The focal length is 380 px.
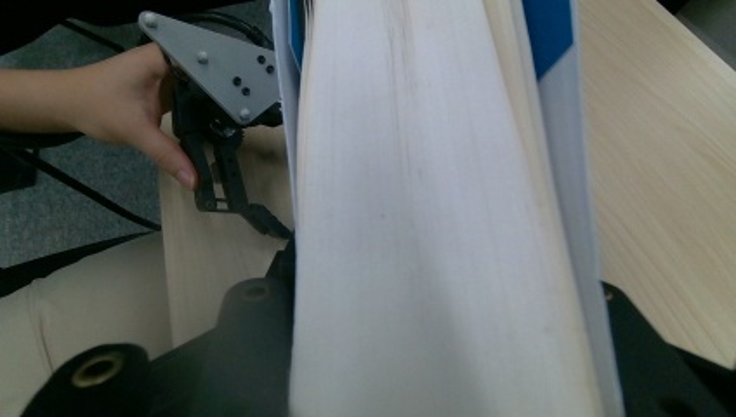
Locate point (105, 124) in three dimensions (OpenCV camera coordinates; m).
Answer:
(-0.174, -0.056, 0.249)

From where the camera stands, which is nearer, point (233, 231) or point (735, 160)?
point (233, 231)

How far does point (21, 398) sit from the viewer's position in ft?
0.982

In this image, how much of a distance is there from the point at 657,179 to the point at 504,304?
36.8 cm

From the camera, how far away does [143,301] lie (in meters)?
0.342

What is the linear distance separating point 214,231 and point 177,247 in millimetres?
30

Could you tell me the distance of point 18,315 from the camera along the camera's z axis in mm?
332

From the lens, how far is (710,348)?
0.271m

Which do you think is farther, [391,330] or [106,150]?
[106,150]

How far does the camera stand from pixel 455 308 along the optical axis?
0.206 feet

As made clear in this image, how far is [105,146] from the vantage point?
3.919 feet

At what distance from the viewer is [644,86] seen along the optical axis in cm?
39.4

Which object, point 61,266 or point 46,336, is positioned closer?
point 46,336

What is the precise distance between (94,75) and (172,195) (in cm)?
11.1

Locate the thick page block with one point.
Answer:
(434,216)

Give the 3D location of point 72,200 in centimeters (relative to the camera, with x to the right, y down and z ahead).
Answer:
(-87.9, -2.2, 111.4)

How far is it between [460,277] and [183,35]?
21.5cm

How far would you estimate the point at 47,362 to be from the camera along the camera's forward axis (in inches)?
12.34
